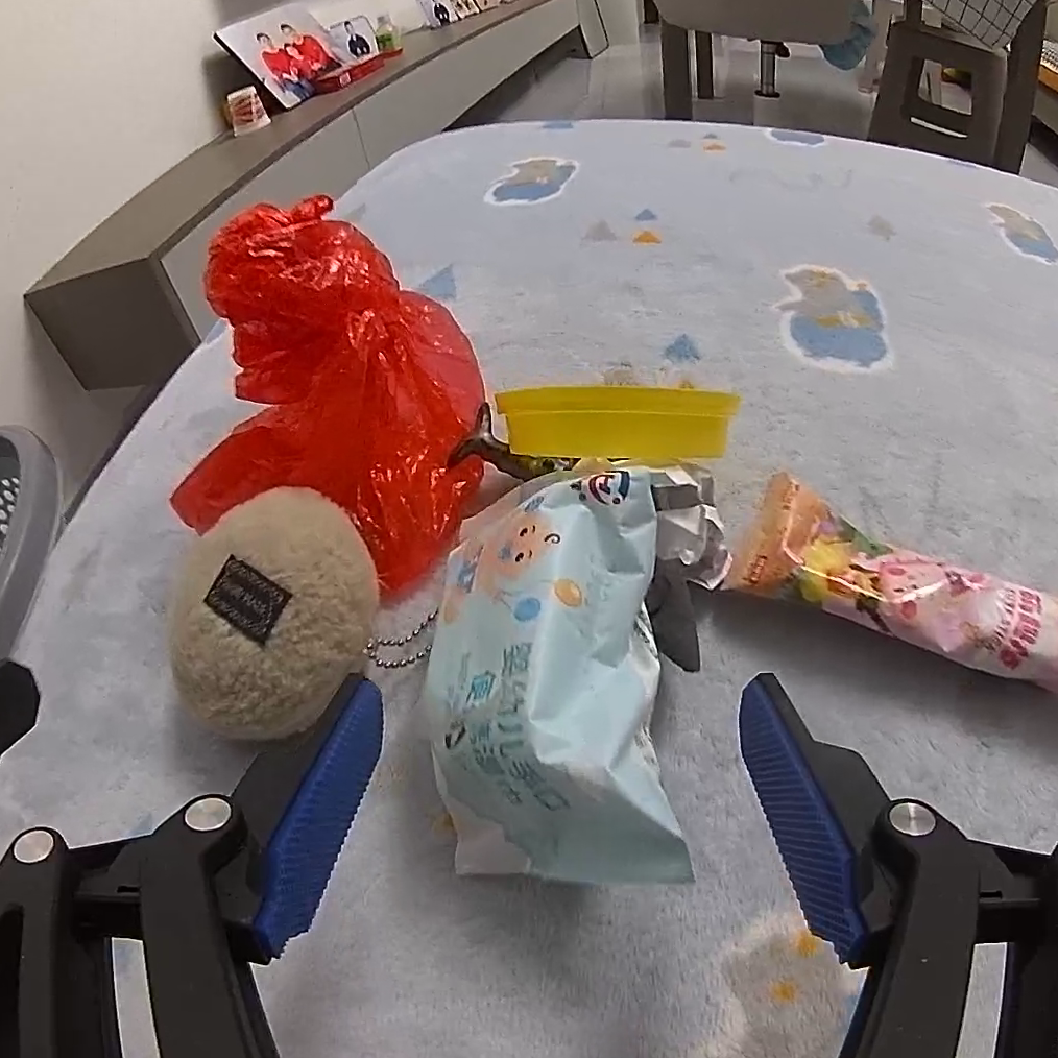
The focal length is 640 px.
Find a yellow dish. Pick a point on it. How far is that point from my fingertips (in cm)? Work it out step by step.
Where the fingertips would meet: at (566, 715), depth ≈ 12.9 cm
Yellow dish: at (620, 424), depth ≈ 18.3 cm
Forward = object depth - fingertip depth = 18.3 - 12.9 = 5.4 cm
Right of the fingertips ≈ 1.6 cm
Down from the fingertips ≈ -7.0 cm
Total distance = √(forward² + right² + down²) = √(5.4² + 1.6² + (-7.0)²) = 9.0 cm
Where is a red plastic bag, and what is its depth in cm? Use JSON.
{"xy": [349, 380], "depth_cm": 18.1}
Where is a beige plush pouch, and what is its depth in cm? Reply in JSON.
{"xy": [266, 620], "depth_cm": 15.5}
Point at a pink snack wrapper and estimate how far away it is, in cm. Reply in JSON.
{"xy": [922, 607], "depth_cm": 15.9}
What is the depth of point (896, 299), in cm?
27.8
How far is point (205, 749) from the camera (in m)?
0.18
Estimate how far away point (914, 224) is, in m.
0.33
